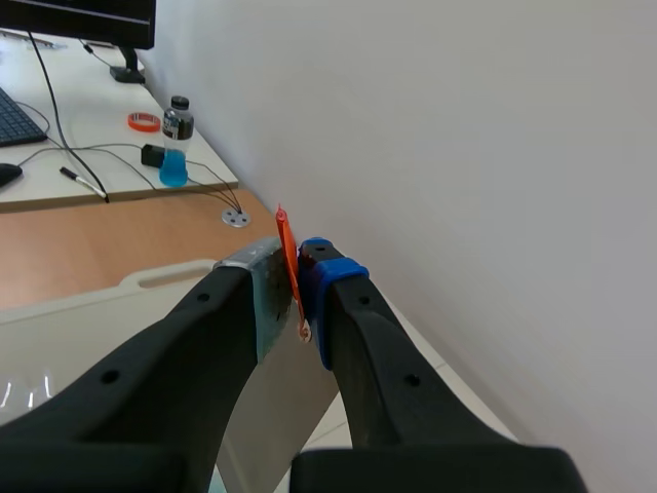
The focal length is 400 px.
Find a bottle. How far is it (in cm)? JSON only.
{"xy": [179, 120], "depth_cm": 90.0}
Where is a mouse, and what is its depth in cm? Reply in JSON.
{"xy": [10, 172], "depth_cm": 83.2}
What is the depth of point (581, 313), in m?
0.538
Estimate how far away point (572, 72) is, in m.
0.498
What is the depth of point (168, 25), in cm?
132.2
